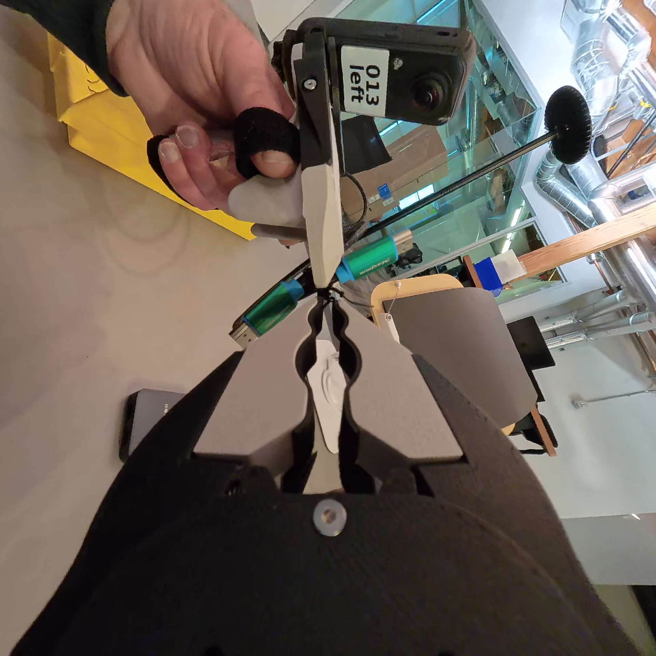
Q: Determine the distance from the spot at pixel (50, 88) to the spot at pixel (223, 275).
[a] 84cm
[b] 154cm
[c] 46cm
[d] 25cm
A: d
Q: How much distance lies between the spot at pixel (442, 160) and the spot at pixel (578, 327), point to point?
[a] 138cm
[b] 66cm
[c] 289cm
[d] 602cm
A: c
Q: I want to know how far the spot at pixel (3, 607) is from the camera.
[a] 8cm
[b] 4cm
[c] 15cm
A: c
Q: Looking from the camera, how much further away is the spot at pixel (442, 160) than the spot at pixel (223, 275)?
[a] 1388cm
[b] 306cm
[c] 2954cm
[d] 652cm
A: b
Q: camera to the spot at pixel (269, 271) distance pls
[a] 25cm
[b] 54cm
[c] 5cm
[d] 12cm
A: b
